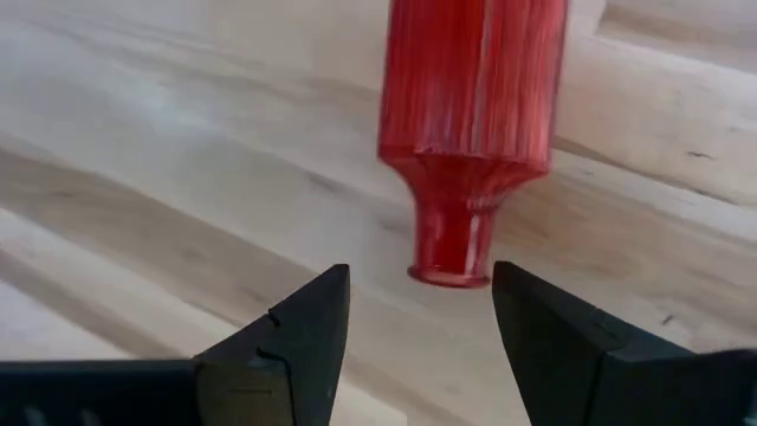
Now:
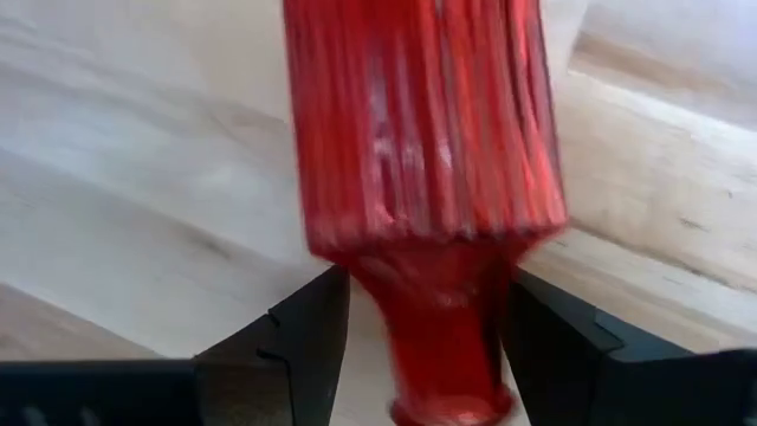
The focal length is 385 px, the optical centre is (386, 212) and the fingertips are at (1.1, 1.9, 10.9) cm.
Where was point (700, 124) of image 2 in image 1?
[711, 72]
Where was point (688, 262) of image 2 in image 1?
[696, 185]
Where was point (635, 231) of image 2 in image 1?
[651, 162]
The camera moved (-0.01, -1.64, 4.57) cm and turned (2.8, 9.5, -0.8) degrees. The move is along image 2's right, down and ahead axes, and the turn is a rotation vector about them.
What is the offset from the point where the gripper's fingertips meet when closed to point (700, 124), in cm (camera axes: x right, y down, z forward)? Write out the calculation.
In image 1: (711, 72)
Lens distortion: small
Without the rotation = (711, 72) rotated by (-2.8, -9.5, 0.8) degrees = (612, 111)
Shift in x = 612 - 700 = -88 px
Pixels from centre = 612 - 386 = 226 px
Depth = (focal length * move right - pixels from centre * move ahead) / shift = (385 * (-0.01) - 226 * 4.57) / (-88) = (-3.85 - 1032.82) / (-88) = -1036.67 / (-88) = 11.8 cm
Right of the camera ~ 9.8 cm
Down from the camera ~ -2.7 cm
Offset = (right, down, depth) - fingertips = (9.8, -2.7, 11.8) - (1.1, 1.9, 10.9) = (8.7, -4.6, 0.9) cm
Would the fingertips close on that exact spot? no
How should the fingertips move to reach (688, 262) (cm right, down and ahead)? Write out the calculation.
In image 1: (696, 185)
Lens distortion: small
Without the rotation = (696, 185) rotated by (-2.8, -9.5, 0.8) degrees = (602, 209)
Shift in x = 602 - 688 = -86 px
Pixels from centre = 602 - 386 = 216 px
Depth = (focal length * move right - pixels from centre * move ahead) / shift = (385 * (-0.01) - 216 * 4.57) / (-86) = (-3.85 - 987.12) / (-86) = -990.97 / (-86) = 11.5 cm
Right of the camera ~ 9.2 cm
Down from the camera ~ 1.5 cm
Offset = (right, down, depth) - fingertips = (9.2, 1.5, 11.5) - (1.1, 1.9, 10.9) = (8.1, -0.4, 0.6) cm
Would the fingertips close on that exact spot? no
